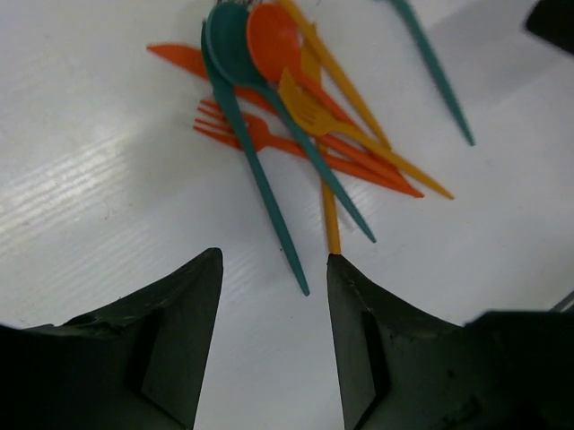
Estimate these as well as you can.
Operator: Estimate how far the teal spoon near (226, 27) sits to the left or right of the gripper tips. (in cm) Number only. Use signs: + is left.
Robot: 2.8
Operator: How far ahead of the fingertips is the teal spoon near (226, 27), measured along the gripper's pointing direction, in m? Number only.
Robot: 0.117
